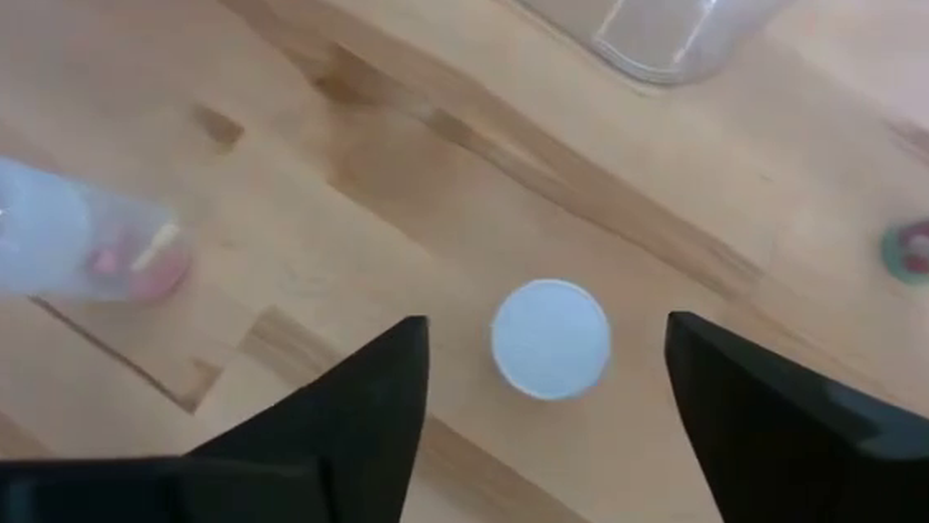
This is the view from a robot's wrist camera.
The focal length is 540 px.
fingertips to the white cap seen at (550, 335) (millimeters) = 5
